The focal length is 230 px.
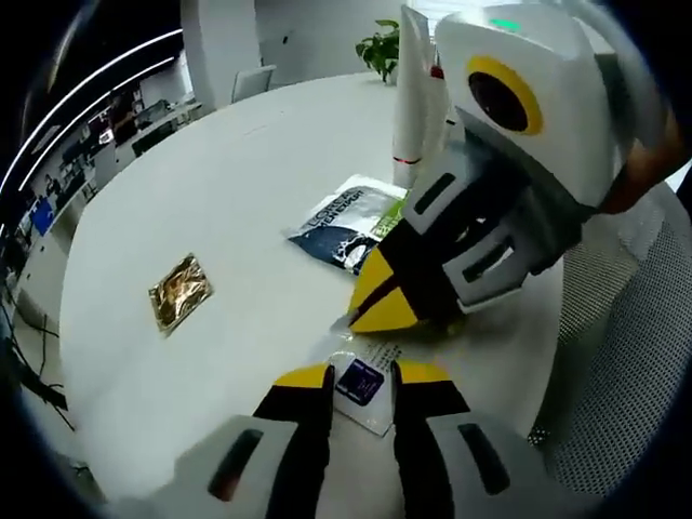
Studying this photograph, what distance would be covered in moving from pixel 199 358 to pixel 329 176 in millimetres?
226

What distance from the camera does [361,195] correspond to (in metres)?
0.222

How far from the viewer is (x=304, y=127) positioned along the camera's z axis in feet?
1.258

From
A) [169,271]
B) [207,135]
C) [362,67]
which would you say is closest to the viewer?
[169,271]

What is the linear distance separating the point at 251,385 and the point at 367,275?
10.1 centimetres

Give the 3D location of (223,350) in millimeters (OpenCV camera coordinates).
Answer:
(-89, 64, 132)

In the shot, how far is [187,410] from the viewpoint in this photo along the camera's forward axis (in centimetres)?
10.1

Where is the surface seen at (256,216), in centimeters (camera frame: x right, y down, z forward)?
(-9.6, -4.3, 21.6)

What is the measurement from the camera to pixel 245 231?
203mm

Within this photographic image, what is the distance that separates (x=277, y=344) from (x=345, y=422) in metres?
0.066

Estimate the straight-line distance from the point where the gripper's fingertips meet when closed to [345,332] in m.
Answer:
0.017

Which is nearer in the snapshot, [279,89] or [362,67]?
[279,89]

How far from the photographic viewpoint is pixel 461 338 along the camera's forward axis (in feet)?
0.435

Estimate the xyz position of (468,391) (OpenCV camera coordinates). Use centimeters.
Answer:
(7.2, 8.2, 11.0)

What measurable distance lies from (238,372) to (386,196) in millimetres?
199

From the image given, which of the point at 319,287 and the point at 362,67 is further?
the point at 362,67

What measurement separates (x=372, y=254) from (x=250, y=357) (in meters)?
0.103

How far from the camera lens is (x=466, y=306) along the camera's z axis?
0.089 meters

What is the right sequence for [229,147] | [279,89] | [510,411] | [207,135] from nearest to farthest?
[510,411]
[229,147]
[207,135]
[279,89]

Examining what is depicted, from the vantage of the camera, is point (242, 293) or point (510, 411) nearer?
point (510, 411)

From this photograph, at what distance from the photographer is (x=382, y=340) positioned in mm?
136

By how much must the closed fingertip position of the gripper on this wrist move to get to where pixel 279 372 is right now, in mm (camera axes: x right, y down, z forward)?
(-42, 20, 0)

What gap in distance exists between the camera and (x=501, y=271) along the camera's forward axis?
0.080 metres

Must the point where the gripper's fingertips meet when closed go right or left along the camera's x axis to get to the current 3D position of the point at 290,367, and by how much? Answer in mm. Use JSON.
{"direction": "left", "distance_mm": 35}

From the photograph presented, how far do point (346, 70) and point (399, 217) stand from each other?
2881 millimetres

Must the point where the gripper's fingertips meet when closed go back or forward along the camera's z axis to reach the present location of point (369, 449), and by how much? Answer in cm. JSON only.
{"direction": "back", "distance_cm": 3.0}

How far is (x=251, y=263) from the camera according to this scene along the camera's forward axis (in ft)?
0.587
